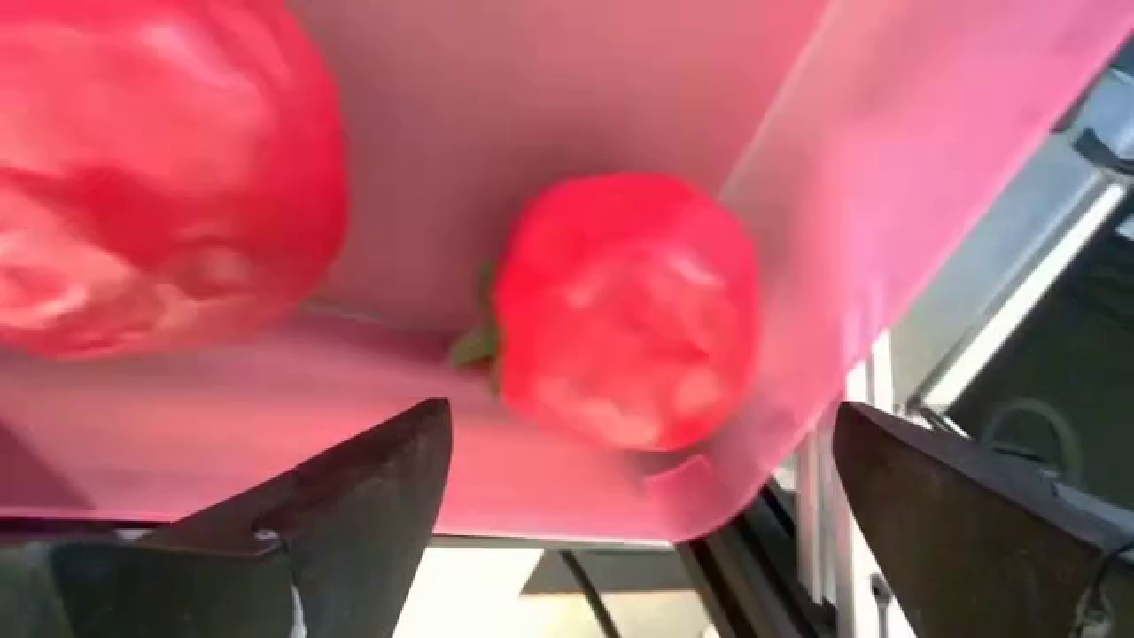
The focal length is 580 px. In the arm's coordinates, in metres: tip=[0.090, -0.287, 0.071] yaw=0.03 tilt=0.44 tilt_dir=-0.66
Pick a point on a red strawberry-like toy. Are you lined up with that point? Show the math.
Red strawberry-like toy: at (624, 311)
Where the gripper would land: (580, 350)
Gap right in the picture ≈ 0.010 m
Gap up in the picture ≈ 0.008 m
Picture right, in the arm's axes = (cos(yaw), sin(yaw)) = (cos(0.03), sin(0.03)) = (1.000, 0.030)
Picture up, in the arm's axes = (-sin(yaw), cos(yaw)) = (-0.030, 1.000)
Move = gap right * picture right + gap up * picture up = 0.010 * (1.000, 0.030) + 0.008 * (-0.030, 1.000) = (0.010, 0.008) m
New position = tip + move = (0.090, -0.287) + (0.010, 0.008) = (0.100, -0.279) m
Length of the move = sqrt(0.010^2 + 0.008^2) = 0.013 m
Lined up (within 0.02 m)? 0.013 < 0.02, so yes
